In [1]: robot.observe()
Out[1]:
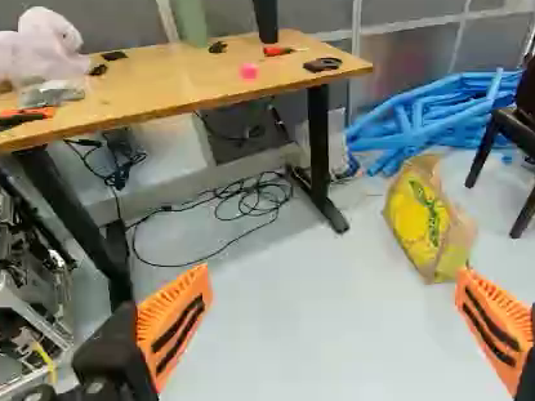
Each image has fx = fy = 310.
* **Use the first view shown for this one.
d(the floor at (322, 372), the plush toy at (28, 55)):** 118.3 cm
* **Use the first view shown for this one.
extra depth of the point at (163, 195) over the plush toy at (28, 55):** 71.4 cm
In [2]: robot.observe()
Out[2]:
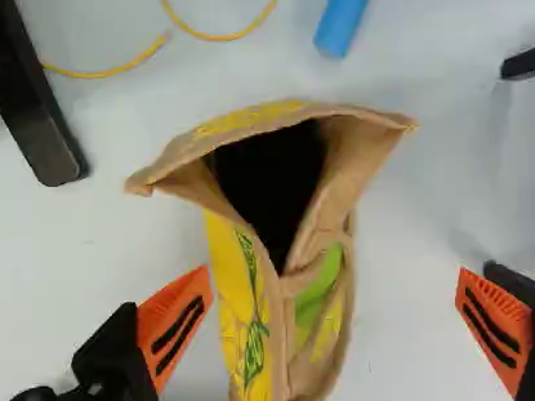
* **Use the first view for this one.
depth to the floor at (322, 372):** 92.5 cm
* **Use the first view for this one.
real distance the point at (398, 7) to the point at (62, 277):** 193.6 cm
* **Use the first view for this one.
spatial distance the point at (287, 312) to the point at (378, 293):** 34.3 cm
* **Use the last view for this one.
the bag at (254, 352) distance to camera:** 40.2 cm
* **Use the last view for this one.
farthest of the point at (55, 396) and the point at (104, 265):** the point at (104, 265)
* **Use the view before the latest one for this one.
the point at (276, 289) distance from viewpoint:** 119.2 cm
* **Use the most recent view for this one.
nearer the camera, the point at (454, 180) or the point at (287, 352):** the point at (287, 352)
